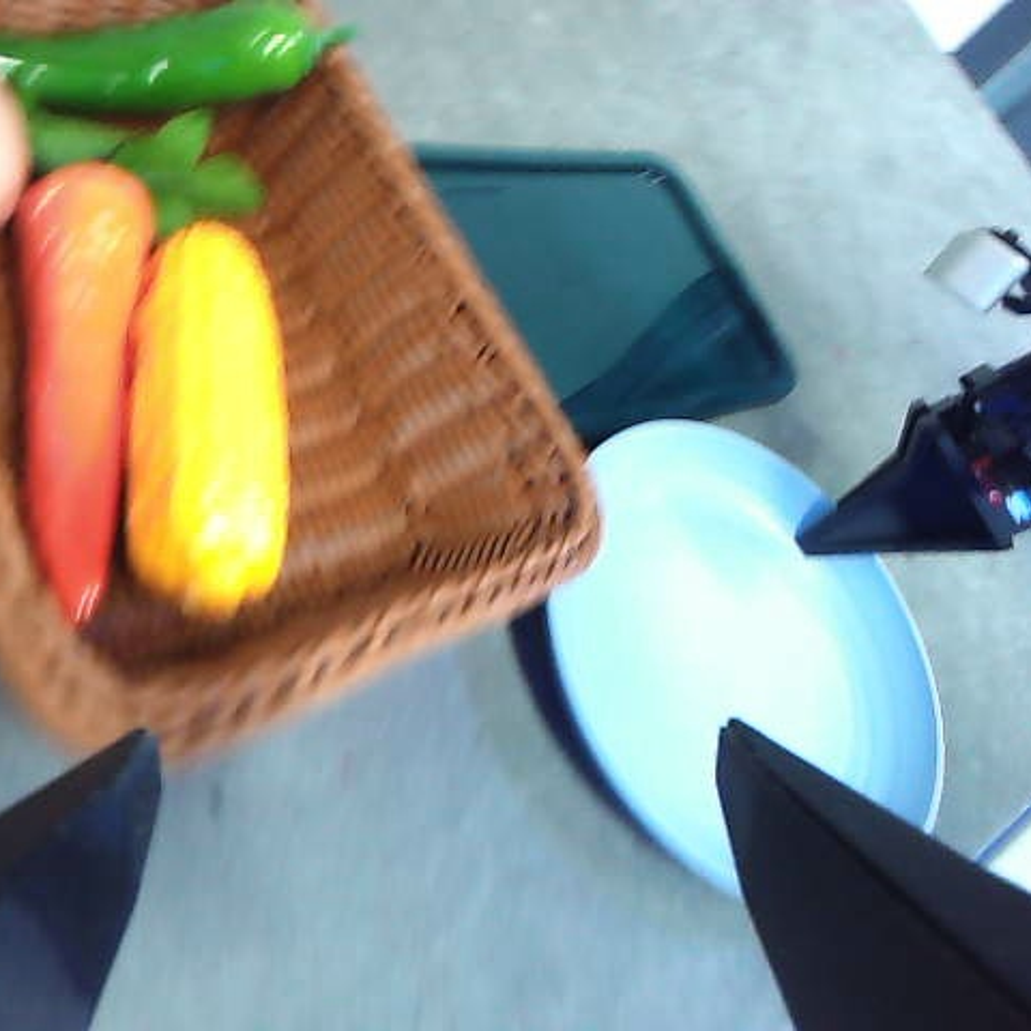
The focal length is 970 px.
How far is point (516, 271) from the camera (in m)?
0.47
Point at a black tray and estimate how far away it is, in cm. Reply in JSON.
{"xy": [598, 269], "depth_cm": 50.5}
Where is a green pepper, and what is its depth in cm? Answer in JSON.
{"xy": [144, 54], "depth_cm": 35.1}
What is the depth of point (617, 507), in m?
0.42
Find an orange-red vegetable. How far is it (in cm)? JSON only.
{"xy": [78, 353], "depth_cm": 28.9}
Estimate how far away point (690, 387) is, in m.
0.50
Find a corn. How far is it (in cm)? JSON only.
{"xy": [207, 419], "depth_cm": 27.9}
